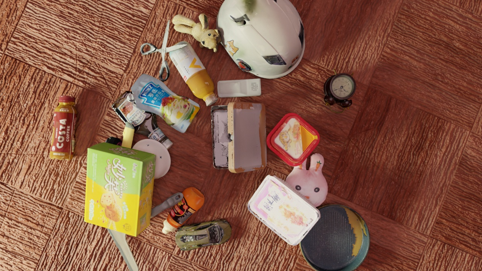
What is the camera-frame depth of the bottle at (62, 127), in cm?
95.2
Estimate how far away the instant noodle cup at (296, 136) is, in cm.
94.0
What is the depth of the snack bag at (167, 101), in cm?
95.8
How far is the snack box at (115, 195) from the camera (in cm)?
88.8
